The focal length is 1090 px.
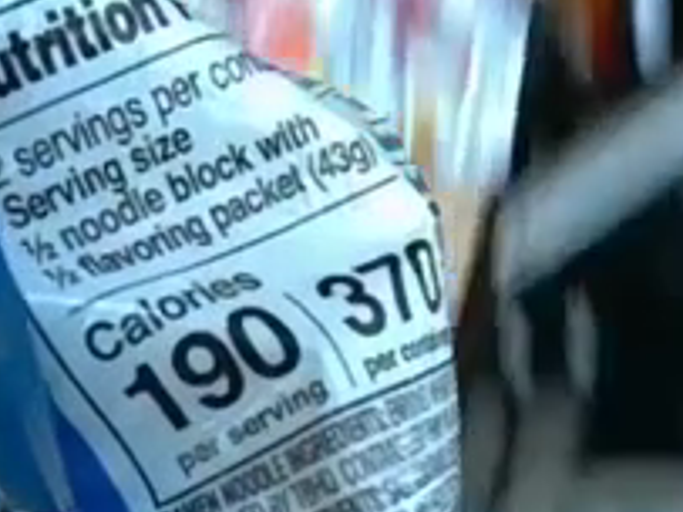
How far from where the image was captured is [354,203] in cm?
7.4

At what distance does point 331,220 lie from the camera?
0.07m

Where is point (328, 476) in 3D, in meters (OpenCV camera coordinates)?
(-0.001, 0.014, 0.069)

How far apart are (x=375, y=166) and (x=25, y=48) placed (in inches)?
0.97

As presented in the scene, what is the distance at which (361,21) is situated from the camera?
1.463 ft

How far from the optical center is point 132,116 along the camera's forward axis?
2.76 inches

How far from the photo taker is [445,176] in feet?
1.65

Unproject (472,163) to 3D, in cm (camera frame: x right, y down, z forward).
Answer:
(5.6, -4.1, 51.7)

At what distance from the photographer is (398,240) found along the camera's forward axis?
0.245 feet

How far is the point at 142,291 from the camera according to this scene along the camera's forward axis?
6.8 cm

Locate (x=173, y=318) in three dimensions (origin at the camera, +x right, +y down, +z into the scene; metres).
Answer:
(-0.011, 0.004, 0.068)

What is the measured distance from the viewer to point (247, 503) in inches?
2.68

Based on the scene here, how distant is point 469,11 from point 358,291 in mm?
459

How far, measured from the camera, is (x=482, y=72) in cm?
51.6
